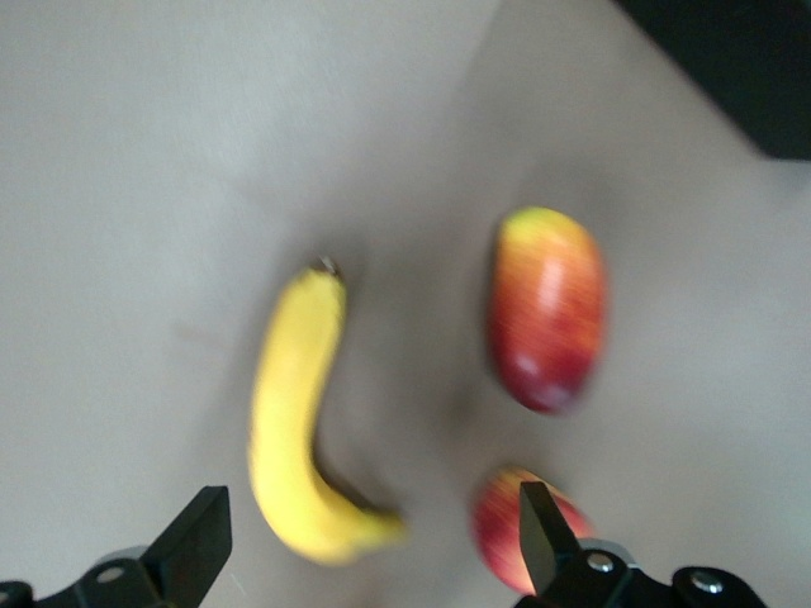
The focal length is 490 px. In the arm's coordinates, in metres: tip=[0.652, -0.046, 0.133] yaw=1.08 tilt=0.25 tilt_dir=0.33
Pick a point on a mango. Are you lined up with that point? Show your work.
Mango: at (548, 312)
Where the gripper would land: (348, 353)
Offset right in the picture ≈ 0.105 m
Offset up in the picture ≈ 0.031 m
Picture right, in the arm's axes = (cos(yaw), sin(yaw)) = (cos(1.08), sin(1.08)) = (0.471, 0.882)
Picture up, in the arm's axes = (-sin(yaw), cos(yaw)) = (-0.882, 0.471)
Move = offset right × picture right + offset up × picture up = 0.105 × (0.471, 0.882) + 0.031 × (-0.882, 0.471) = (0.022, 0.107) m
New position = tip + move = (0.652, -0.046) + (0.022, 0.107) = (0.674, 0.061) m
Distance to move = √(0.022² + 0.107²) = 0.109 m
Lined up (within 0.02 m)? 0.109 ≥ 0.02, so no
